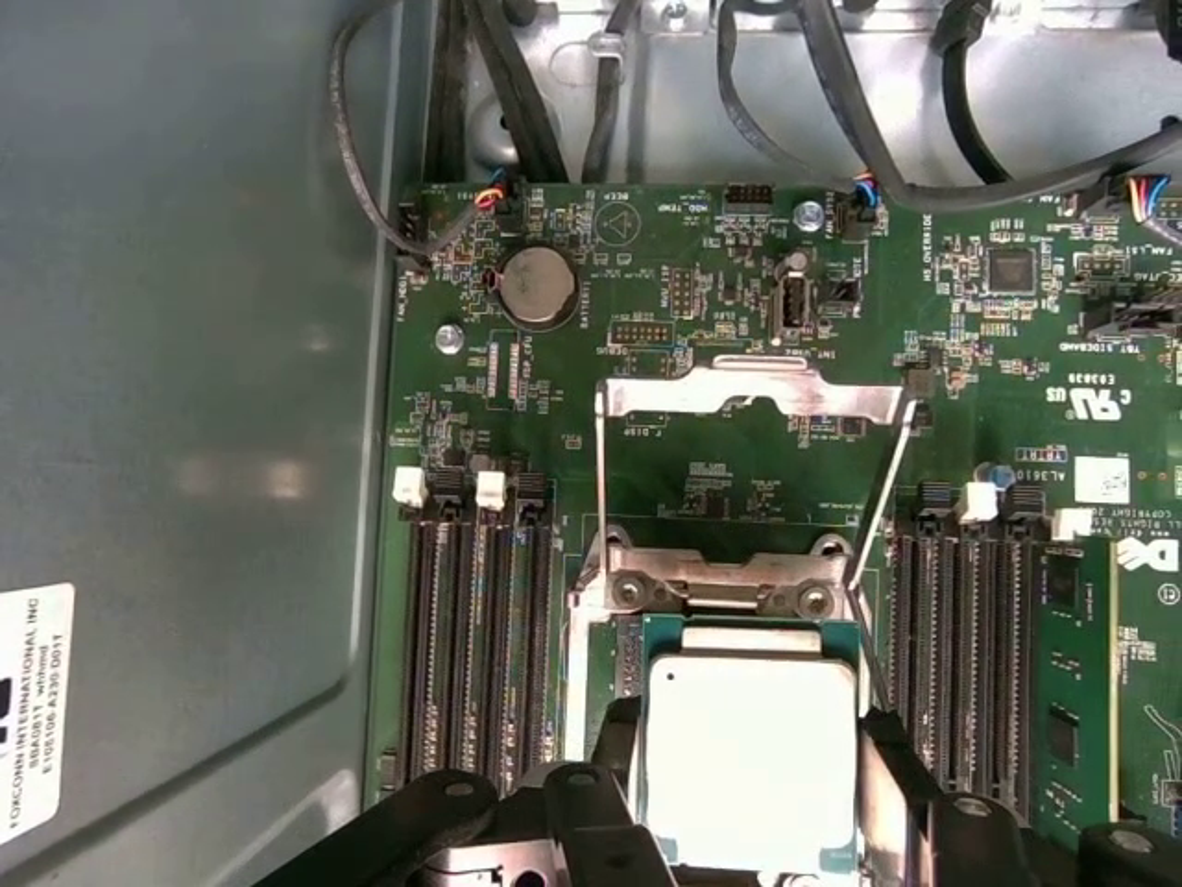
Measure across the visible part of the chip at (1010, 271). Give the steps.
Physical span ≈ 1.2 cm
Endpoints: (987, 271), (1035, 271)
Apparent span = 1035 - 987 = 48 px
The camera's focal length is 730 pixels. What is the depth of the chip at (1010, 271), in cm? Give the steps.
Depth = focal length · physical span / apparent span = 730 · 1.2 / 48 = 18.2 cm
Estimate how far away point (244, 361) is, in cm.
13.4
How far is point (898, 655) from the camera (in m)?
0.180
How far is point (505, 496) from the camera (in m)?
0.179
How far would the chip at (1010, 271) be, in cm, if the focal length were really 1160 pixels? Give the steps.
Depth = focal length · physical span / apparent span = 1160 · 1.2 / 48 = 29.0 cm
